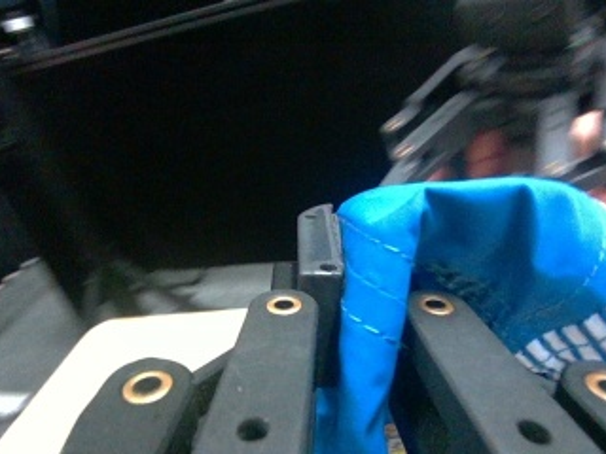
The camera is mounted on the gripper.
At what distance from the camera does pixel [137, 269] appear?
A: 0.795 m
B: 1.562 m
B: 1.562 m
How far does pixel [258, 23] lie from the point of view of this shot?
A: 1.100 m
B: 2.332 m
A: 1.100 m
Measure pixel [171, 161] to pixel [269, 381], straight line.
A: 0.713 m
B: 0.179 m
C: 1.423 m
D: 0.358 m
C: 1.423 m
Depth estimate for pixel [171, 161], please.
A: 2.010 m
B: 0.956 m
C: 1.386 m
D: 0.659 m
C: 1.386 m
Estimate how far pixel [137, 269] lies from pixel [527, 142] in the physical scene.
A: 1.569 m
B: 0.650 m
C: 2.439 m
D: 1.010 m
A: 1.569 m
which of pixel [343, 260] and pixel [527, 142] does the camera see from farther away
A: pixel [343, 260]
B: pixel [527, 142]
B: pixel [527, 142]
What depth would a depth sensor at the camera report for pixel [269, 381]?
A: 0.167 m
B: 0.056 m
C: 0.096 m
D: 0.288 m
B: 0.056 m
